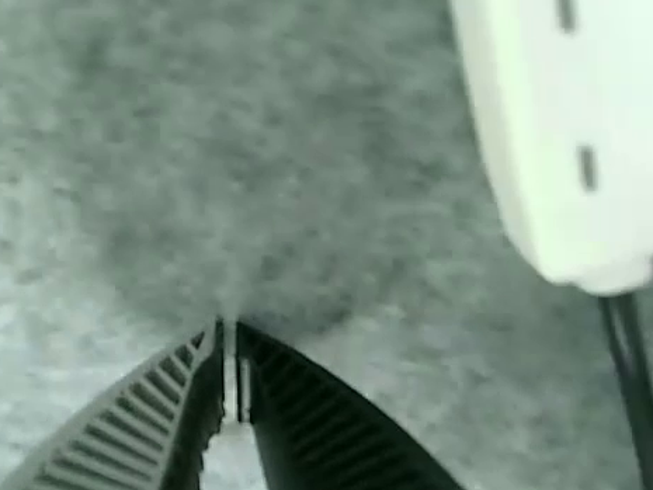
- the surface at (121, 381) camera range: 9.9 cm
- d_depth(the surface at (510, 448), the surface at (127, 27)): 4.0 cm
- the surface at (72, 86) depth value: 9.5 cm
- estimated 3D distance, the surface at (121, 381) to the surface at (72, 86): 4.7 cm
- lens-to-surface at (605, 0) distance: 7.9 cm
